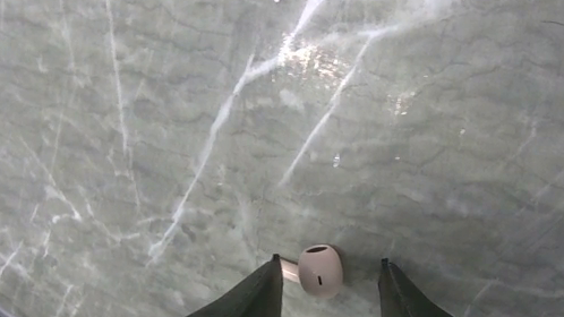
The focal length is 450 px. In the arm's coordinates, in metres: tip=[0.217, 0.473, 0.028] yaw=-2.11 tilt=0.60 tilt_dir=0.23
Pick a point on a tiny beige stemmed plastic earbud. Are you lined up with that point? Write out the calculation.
Tiny beige stemmed plastic earbud: pixel (319, 270)
Spot straight below the gripper: (331, 269)
Offset right in the picture ≈ -0.004 m
Offset up in the picture ≈ -0.001 m
Picture right, in the arm's axes = (cos(yaw), sin(yaw)) = (cos(-2.11), sin(-2.11)) = (-0.513, -0.858)
Picture up, in the arm's axes = (-sin(yaw), cos(yaw)) = (0.858, -0.513)
Move = offset right × picture right + offset up × picture up = -0.004 × (-0.513, -0.858) + (-0.001) × (0.858, -0.513) = (0.001, 0.004) m
New position = tip + move = (0.217, 0.473) + (0.001, 0.004) = (0.218, 0.477) m
Length of the move = √(0.001² + 0.004²) = 0.004 m
Lined up (within 0.02 m)? 0.004 < 0.02, so yes
